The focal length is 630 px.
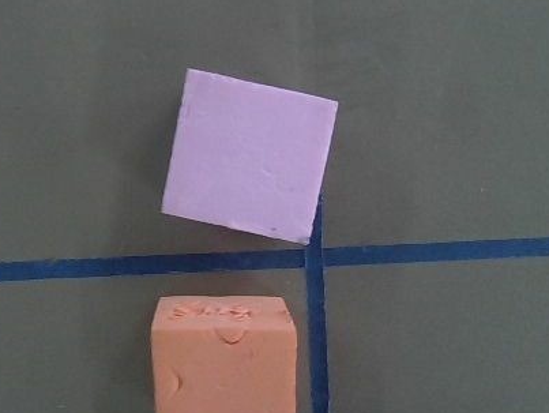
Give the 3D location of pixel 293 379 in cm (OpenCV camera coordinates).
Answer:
(0.8, 7.1, 26.3)

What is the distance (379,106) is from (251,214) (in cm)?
10.3

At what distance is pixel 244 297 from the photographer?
0.317 m

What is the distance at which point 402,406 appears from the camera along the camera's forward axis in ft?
1.113

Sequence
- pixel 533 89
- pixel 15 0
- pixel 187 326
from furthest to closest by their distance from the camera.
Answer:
1. pixel 533 89
2. pixel 15 0
3. pixel 187 326

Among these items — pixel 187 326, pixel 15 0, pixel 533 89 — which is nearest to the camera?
pixel 187 326

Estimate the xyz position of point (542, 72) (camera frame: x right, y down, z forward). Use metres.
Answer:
(0.134, -0.067, 0.329)

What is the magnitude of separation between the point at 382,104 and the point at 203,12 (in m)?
0.100

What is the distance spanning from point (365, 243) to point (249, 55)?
11.1 cm

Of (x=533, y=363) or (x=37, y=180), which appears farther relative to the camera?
(x=533, y=363)

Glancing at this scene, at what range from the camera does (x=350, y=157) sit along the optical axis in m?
0.323

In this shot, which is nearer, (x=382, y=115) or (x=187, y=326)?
(x=187, y=326)

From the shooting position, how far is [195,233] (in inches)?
12.48

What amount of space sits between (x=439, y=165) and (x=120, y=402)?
0.203m

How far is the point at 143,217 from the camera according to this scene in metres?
0.313

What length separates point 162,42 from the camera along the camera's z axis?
1.003 feet

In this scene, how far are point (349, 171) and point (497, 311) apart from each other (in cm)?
10.7

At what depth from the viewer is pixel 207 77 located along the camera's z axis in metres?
0.250

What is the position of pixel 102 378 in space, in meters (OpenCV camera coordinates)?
(-0.088, 0.088, 0.319)

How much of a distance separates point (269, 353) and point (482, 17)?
0.197m

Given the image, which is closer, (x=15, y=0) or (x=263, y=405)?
(x=263, y=405)

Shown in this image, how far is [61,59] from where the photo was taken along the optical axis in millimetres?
301

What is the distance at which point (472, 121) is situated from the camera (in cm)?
32.8
